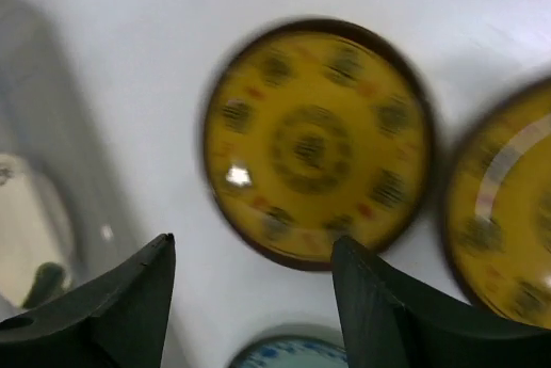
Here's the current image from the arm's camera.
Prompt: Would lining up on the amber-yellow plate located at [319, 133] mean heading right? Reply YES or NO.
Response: YES

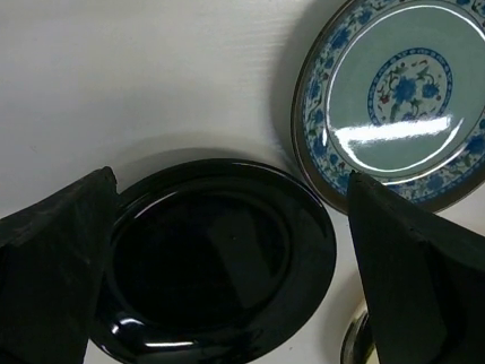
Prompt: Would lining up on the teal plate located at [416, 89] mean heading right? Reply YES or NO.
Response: YES

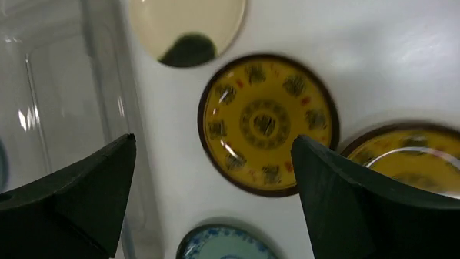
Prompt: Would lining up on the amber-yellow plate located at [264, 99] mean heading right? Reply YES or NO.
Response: YES

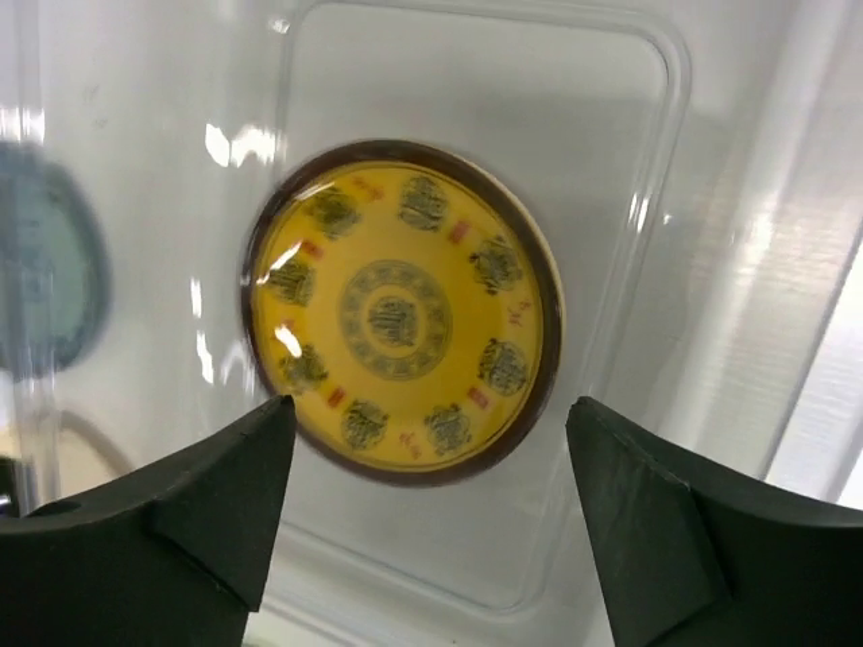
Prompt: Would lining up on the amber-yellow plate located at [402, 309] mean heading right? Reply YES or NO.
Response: NO

